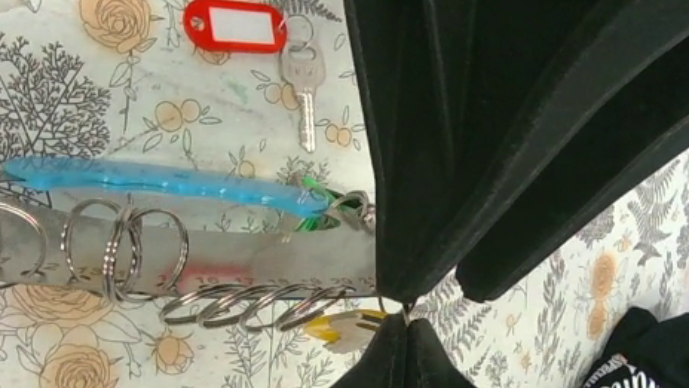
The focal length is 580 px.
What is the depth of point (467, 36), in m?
0.113
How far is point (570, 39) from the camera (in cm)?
8.6
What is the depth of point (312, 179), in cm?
29.6
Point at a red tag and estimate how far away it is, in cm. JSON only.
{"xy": [219, 26], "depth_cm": 25.0}
